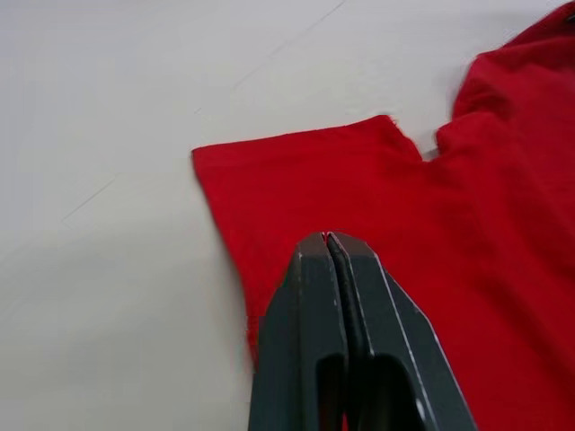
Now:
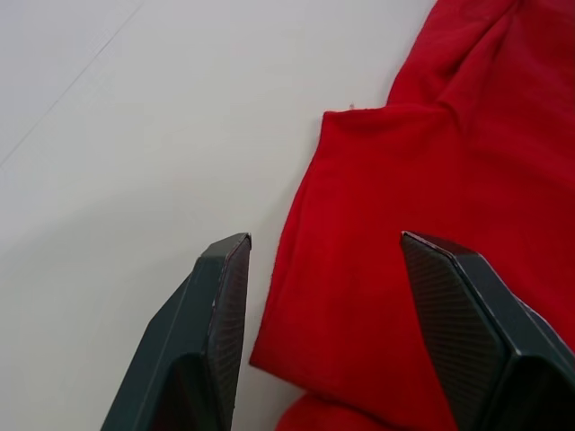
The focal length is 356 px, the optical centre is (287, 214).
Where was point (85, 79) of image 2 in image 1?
[186, 101]
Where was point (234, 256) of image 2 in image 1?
on the gripper
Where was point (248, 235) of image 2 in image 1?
moved
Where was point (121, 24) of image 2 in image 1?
[226, 61]
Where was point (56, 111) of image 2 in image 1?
[154, 123]
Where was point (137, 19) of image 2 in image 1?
[241, 60]
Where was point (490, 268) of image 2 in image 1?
on the gripper
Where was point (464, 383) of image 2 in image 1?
on the gripper
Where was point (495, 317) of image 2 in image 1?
on the gripper
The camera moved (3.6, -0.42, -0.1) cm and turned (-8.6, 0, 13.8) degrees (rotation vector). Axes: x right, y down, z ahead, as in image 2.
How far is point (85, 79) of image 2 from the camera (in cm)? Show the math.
In image 1: (186, 101)
Lens distortion: small
Corrected for the turn = (186, 101) rotated by (8.6, 0, -13.8) degrees = (148, 69)
Parallax in x = 148 - 85 = 63 px
Pixels from centre = 148 - 287 = -139 px
Depth = (focal length * move right - pixels from centre * move ahead) / parallax = (356 * 3.6 - (-139) * (-0.1)) / 63 = (1281.6 - 13.9) / 63 = 1267.7 / 63 = 20.1 cm
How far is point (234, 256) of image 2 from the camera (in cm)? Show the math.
In image 1: it moves with the camera, so can't triangulate
Estimated depth ~ 7.6 cm
